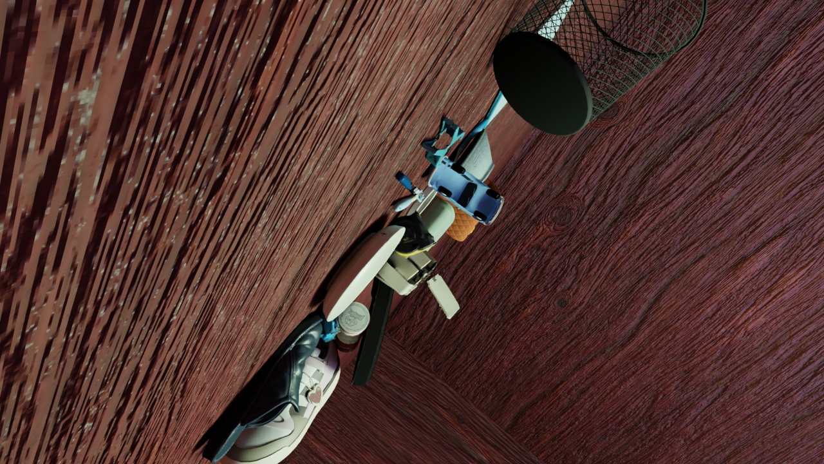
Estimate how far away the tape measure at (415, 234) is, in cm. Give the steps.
Edge pixels: (395, 250), (433, 236)
Real span parallel to the image plane ≈ 6.8 cm
Apparent span = √((433 − 395)² + (250 − 236)²) = 40 px
Focal length ≈ 590 px
Depth = focal length × real span / apparent span = 590 × 6.8 / 40 = 100.3 cm
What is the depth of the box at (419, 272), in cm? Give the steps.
Edge pixels: (380, 269), (459, 309)
Real span parallel to the image plane ≈ 15.8 cm
Apparent span = √((459 − 380)² + (309 − 269)²) = 89 px
Depth = focal length × real span / apparent span = 590 × 15.8 / 89 = 104.7 cm
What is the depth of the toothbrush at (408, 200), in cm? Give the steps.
Edge pixels: (393, 210), (423, 192)
Real span parallel to the image plane ≈ 5.5 cm
Apparent span = √((423 − 393)² + (210 − 192)²) = 35 px
Depth = focal length × real span / apparent span = 590 × 5.5 / 35 = 92.7 cm
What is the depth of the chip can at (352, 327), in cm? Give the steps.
Edge pixels: (364, 305), (338, 349)
Real span parallel to the image plane ≈ 9.3 cm
Apparent span = √((364 − 338)² + (349 − 305)²) = 51 px
Depth = focal length × real span / apparent span = 590 × 9.3 / 51 = 107.6 cm
